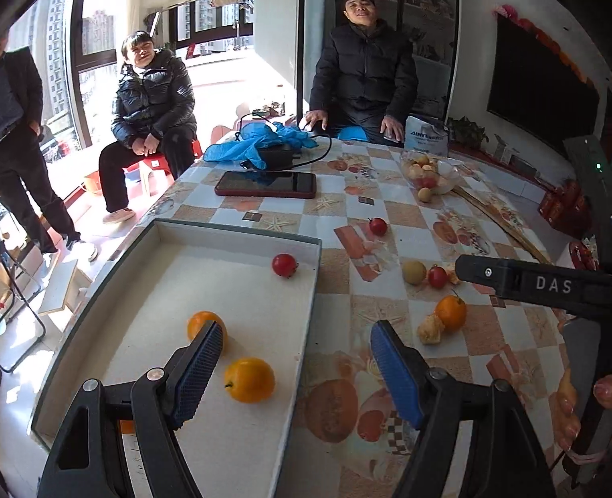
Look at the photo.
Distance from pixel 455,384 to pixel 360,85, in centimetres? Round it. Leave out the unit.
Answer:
128
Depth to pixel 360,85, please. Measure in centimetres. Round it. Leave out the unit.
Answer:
100
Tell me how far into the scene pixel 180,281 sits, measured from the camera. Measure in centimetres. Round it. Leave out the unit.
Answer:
24
